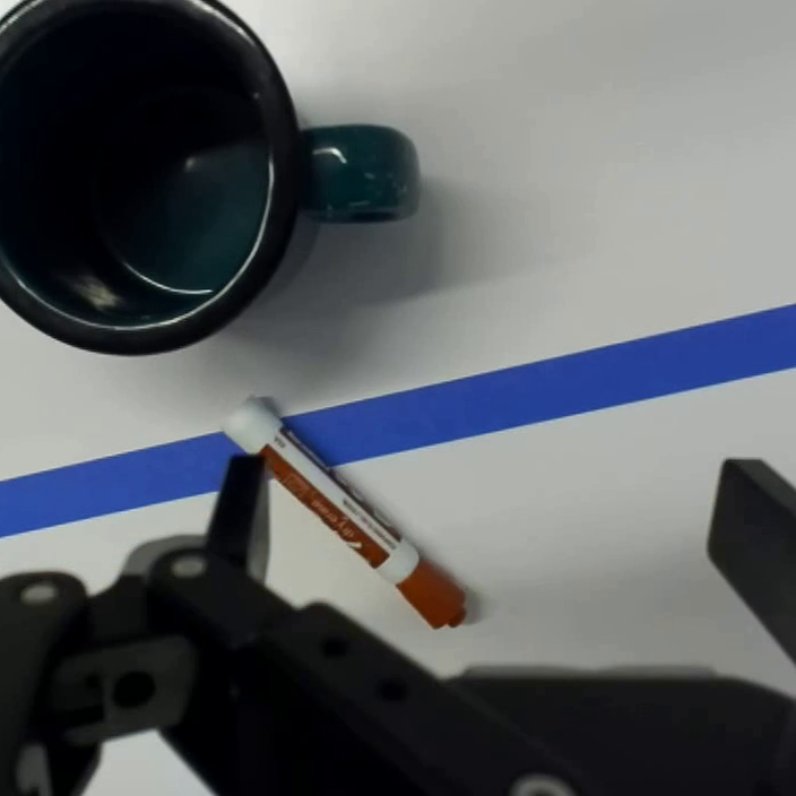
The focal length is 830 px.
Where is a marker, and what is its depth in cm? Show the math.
Pixel: (254, 426)
Endpoints: (236, 410), (460, 622)
Size in the image = √((460 − 236)² + (622 − 410)²) = 308 px
Real size ≈ 12.4 cm
Distance from the camera = focal length × real size ÷ size in the image = 830 × 12.4 ÷ 308 = 33.4 cm
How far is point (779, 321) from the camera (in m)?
0.31
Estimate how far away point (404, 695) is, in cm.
8.4
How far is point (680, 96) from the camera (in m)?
0.30
